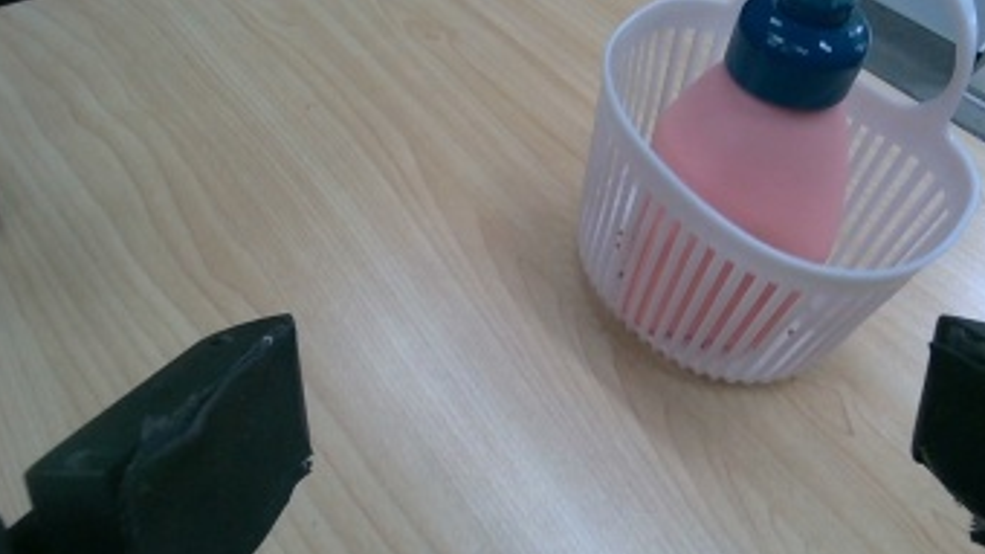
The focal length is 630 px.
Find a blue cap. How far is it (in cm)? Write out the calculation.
Position in the image: (801, 39)
Endpoints: (737, 18), (863, 60)
Size in the image = sqrt((863 - 737)**2 + (60 - 18)**2) = 133 px
True size ~ 3.6 cm
Distance from the camera = focal length * true size / size in the image = 630 * 3.6 / 133 = 17.1 cm
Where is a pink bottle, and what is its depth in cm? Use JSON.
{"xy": [751, 155], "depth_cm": 18.8}
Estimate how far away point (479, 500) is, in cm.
22.4
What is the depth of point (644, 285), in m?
0.232
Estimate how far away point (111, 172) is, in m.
0.301
